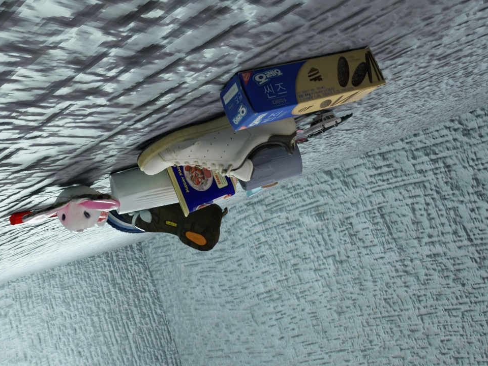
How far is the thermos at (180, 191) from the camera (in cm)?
85.0
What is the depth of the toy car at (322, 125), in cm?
93.6
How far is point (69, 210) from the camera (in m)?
0.77
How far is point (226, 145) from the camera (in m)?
0.65
